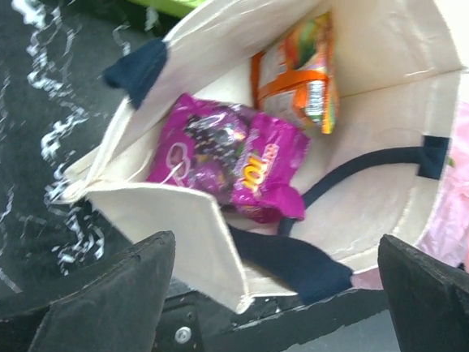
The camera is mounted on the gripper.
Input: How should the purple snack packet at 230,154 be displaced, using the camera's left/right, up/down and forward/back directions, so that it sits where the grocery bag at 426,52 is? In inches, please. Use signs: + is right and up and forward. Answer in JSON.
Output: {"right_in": 7.1, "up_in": 3.1, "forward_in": -3.2}
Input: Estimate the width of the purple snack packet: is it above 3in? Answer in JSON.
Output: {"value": true}
